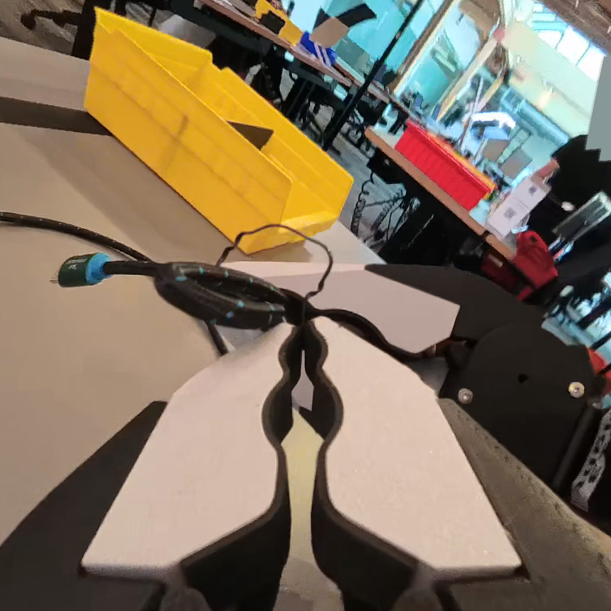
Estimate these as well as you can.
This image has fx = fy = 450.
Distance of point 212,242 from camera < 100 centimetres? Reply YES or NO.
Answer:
YES
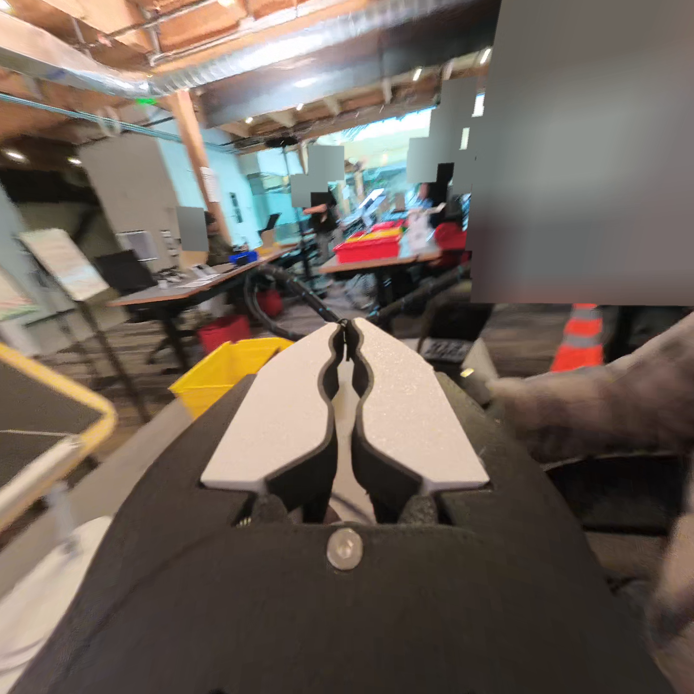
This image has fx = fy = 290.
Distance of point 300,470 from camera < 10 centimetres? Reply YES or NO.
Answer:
YES
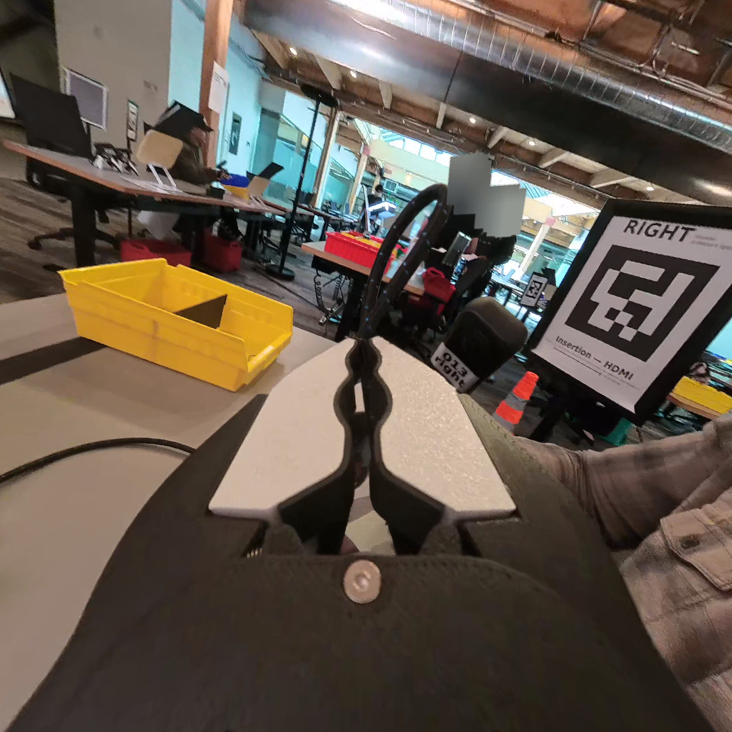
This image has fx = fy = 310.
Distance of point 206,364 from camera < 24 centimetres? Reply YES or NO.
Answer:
NO
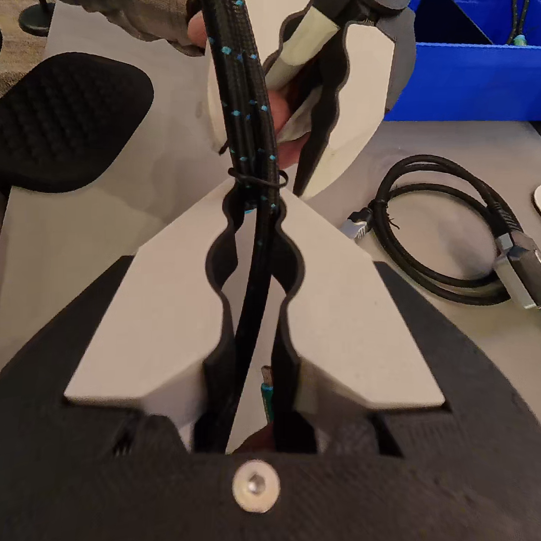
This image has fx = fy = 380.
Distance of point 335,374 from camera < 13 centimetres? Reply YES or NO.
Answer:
YES
